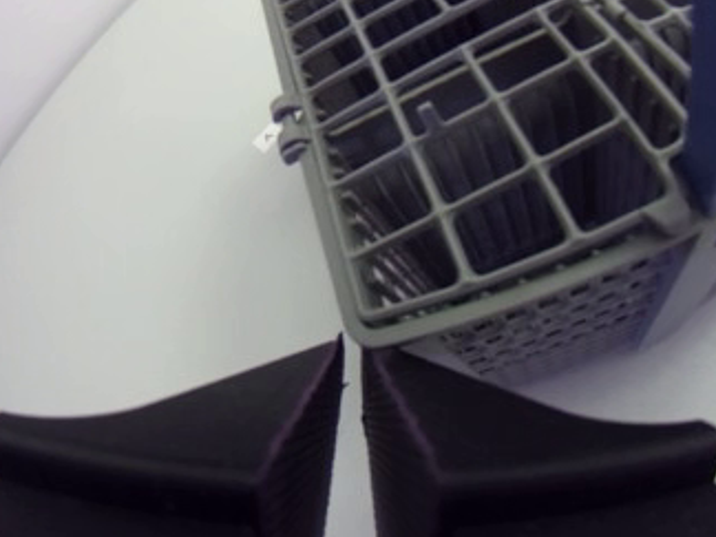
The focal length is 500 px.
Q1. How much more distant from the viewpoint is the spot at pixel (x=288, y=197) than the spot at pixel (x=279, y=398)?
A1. about 20.2 cm

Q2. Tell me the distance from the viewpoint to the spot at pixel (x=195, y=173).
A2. about 31.1 cm

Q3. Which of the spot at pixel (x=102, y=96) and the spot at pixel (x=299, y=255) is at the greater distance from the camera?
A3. the spot at pixel (x=102, y=96)

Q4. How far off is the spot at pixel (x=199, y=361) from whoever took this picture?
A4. about 25.3 cm

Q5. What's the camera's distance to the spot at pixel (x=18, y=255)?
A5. about 38.1 cm

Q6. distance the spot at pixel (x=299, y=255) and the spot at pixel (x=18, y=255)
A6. about 30.6 cm

